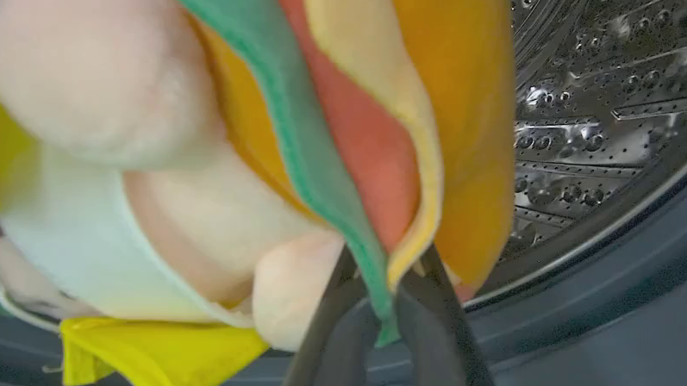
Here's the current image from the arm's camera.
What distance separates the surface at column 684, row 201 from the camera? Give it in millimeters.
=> 134
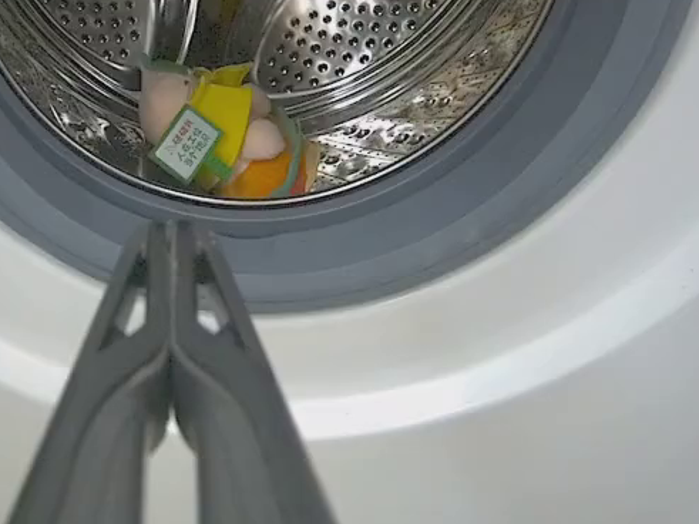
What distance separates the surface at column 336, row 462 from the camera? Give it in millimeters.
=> 438
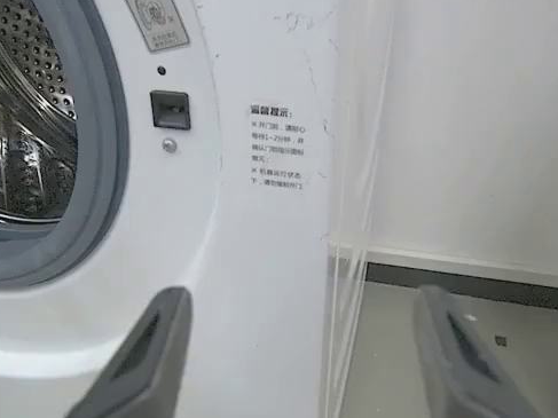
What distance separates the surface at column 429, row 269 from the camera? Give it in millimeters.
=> 909
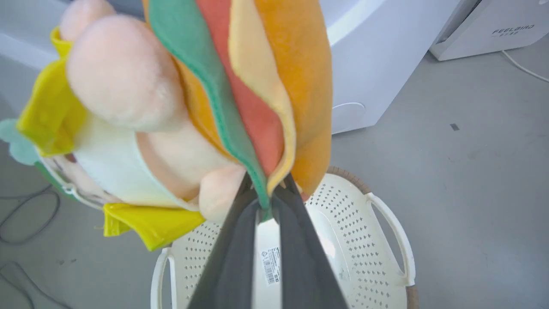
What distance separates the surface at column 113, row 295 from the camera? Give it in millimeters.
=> 379
